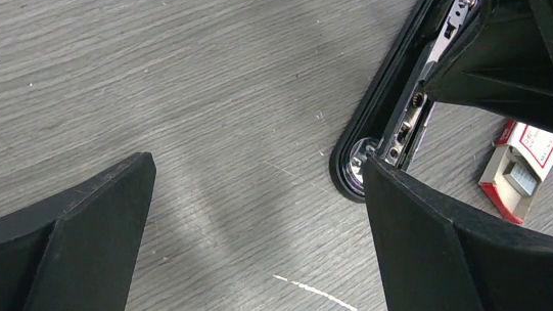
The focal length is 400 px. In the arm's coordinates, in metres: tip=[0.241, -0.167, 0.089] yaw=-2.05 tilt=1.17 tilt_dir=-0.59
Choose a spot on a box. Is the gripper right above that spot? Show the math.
Box: at (526, 150)
Where the gripper would land: (223, 184)
Error right in the picture ~ 0.197 m
Error up in the picture ~ 0.027 m
Picture right, in the arm's axes = (cos(yaw), sin(yaw)) = (cos(-2.05), sin(-2.05)) = (-0.461, -0.887)
Picture up, in the arm's axes = (-sin(yaw), cos(yaw)) = (0.887, -0.461)
Move = error right * picture right + error up * picture up = 0.197 * (-0.461, -0.887) + 0.027 * (0.887, -0.461) = (-0.067, -0.187) m
Target = tip + move = (0.241, -0.167) + (-0.067, -0.187) = (0.174, -0.354) m
Distance to move = sqrt((-0.067)**2 + (-0.187)**2) = 0.199 m
Lined up (within 0.02 m)? 0.199 >= 0.02, so no
